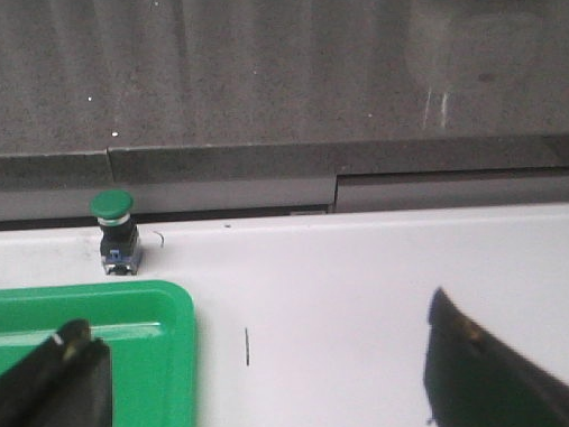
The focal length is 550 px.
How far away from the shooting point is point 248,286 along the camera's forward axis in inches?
20.23

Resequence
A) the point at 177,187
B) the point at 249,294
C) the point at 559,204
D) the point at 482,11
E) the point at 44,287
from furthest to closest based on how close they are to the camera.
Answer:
the point at 482,11, the point at 559,204, the point at 177,187, the point at 249,294, the point at 44,287

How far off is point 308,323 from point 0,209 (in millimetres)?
340

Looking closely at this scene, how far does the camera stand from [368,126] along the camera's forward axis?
0.56 meters

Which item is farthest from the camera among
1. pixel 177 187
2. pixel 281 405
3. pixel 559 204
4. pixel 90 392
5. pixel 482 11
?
pixel 482 11

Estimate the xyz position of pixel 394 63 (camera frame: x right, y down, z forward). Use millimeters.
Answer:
(134, -185, 687)

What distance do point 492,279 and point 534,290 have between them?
0.04 metres

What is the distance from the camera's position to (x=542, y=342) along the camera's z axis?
1.550 ft

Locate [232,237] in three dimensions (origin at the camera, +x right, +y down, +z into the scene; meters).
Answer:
(-0.054, 0.024, 0.571)

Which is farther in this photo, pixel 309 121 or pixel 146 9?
pixel 146 9

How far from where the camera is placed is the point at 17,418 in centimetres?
7.8

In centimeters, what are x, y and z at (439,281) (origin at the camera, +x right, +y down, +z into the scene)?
(14.3, 6.3, 52.4)

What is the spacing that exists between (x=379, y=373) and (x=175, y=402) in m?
0.16

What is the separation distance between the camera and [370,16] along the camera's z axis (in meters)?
0.82

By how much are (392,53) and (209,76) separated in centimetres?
23.7

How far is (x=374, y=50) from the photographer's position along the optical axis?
0.72 m

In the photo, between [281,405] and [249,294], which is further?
[249,294]

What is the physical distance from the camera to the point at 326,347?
461 millimetres

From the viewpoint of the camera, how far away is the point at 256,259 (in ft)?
1.78

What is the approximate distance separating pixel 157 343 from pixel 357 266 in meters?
0.20

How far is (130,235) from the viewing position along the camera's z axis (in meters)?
0.51

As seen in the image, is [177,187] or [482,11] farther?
[482,11]

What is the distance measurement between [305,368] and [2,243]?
1.110 feet
